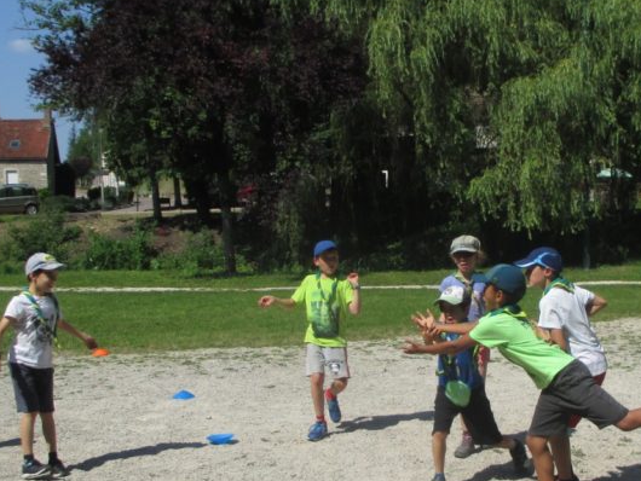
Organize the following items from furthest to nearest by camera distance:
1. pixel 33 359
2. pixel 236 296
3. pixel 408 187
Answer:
1. pixel 408 187
2. pixel 236 296
3. pixel 33 359

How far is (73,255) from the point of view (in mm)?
37215

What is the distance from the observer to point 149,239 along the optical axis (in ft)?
120

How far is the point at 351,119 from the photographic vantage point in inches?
1158

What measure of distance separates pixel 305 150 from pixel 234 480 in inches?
860

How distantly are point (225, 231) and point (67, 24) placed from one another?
11940mm

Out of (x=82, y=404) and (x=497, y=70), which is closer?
(x=82, y=404)

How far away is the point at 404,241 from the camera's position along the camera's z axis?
106 feet

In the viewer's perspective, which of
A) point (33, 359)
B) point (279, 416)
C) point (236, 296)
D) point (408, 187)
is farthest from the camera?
point (408, 187)

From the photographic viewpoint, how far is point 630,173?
29197 mm

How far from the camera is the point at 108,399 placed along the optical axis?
38.6 ft

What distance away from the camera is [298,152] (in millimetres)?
29812

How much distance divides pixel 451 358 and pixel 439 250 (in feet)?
77.2

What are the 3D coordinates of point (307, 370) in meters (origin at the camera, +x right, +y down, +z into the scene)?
(-0.11, 1.20, 9.64)

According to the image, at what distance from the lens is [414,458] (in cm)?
868

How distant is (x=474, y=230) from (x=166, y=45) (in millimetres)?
10620

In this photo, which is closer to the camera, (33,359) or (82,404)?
(33,359)

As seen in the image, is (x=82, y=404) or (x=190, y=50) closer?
(x=82, y=404)

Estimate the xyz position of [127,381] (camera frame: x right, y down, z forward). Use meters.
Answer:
(-2.35, 1.73, 12.94)

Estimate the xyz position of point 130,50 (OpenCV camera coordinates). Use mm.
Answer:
(-4958, -4979, 28053)

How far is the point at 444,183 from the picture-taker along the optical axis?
29.2 meters

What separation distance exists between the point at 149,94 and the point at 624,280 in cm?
1382

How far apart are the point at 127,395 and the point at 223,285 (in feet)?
50.8
